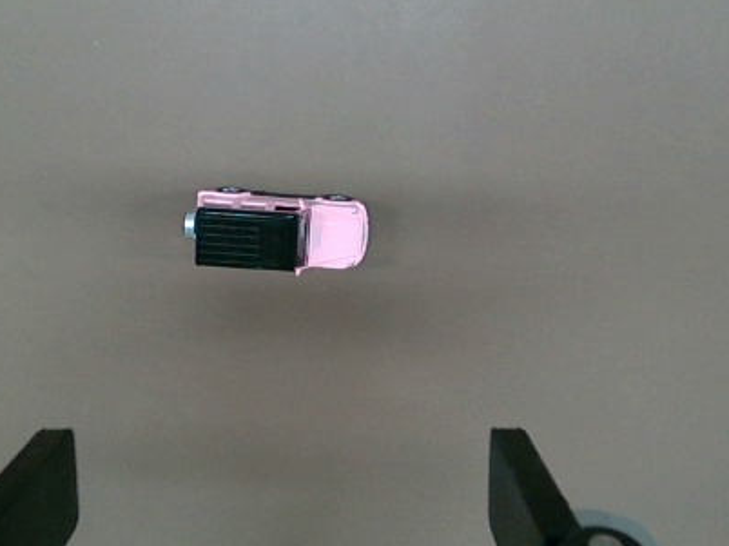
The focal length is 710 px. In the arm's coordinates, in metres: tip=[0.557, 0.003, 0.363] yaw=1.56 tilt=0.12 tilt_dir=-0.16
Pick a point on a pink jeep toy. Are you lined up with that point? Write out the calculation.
Pink jeep toy: at (240, 227)
Spot straight below the gripper: (323, 158)
Gap right in the image ≈ -0.056 m
Gap up in the image ≈ -0.037 m
Image right, in the arm's axes = (cos(yaw), sin(yaw)) = (cos(1.56), sin(1.56)) = (0.011, 1.000)
Image up, in the arm's axes = (-sin(yaw), cos(yaw)) = (-1.000, 0.011)
Move = gap right · image right + gap up · image up = -0.056 · (0.011, 1.000) + (-0.037) · (-1.000, 0.011) = (0.036, -0.056) m
Target = tip + move = (0.557, 0.003) + (0.036, -0.056) = (0.593, -0.053) m
Length of the move = √(0.036² + (-0.056)²) = 0.067 m
Lined up (within 0.02 m)? 0.067 ≥ 0.02, so no
